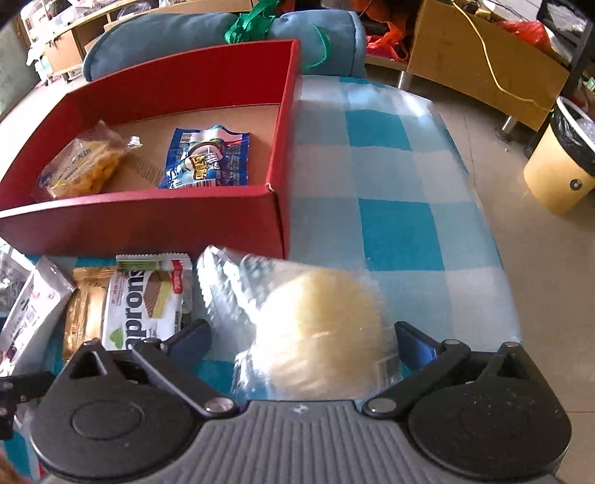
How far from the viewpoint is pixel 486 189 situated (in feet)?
1.879

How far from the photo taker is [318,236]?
17.5 cm

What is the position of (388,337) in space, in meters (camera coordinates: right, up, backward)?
(0.040, -0.036, -0.118)

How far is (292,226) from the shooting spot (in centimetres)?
17.8

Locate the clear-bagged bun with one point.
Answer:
[320, 331]

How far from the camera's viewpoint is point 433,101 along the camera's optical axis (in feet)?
2.376

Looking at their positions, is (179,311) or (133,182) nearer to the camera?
(179,311)

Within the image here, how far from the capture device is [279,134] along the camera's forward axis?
118 millimetres

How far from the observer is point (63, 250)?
0.161m

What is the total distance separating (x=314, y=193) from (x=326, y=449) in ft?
0.551

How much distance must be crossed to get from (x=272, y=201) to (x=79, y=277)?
164 millimetres

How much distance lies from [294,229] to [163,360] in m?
0.121

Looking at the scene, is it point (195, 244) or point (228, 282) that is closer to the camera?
point (228, 282)

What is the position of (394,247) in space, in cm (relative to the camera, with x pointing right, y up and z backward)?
(6.1, 0.7, -17.2)

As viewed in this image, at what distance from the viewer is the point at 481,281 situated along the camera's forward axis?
0.525ft

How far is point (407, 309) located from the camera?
154 mm

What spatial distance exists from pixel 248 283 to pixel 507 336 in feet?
0.555

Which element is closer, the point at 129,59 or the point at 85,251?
the point at 85,251
